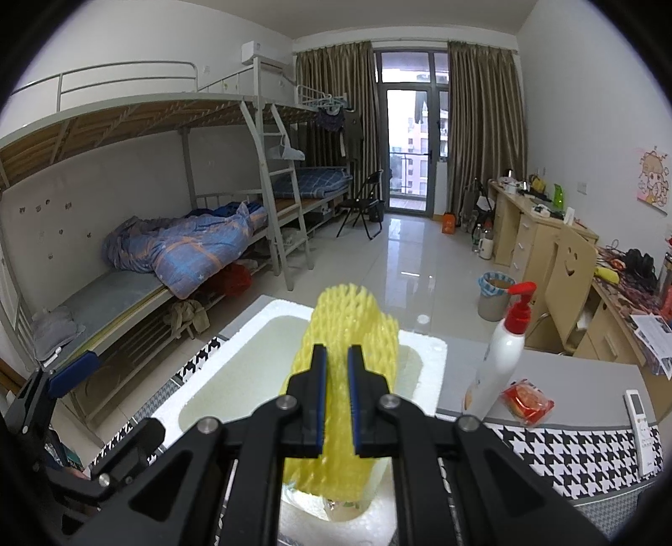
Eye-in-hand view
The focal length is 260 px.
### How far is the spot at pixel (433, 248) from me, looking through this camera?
8 ft.

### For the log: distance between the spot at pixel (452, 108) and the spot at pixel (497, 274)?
8 ft.

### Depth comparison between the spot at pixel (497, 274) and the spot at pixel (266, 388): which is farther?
The spot at pixel (497, 274).

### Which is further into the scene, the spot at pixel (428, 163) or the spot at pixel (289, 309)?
The spot at pixel (428, 163).

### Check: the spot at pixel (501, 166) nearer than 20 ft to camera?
Yes.

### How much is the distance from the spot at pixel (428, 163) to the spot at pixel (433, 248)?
5 ft.

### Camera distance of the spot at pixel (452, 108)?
8 ft.

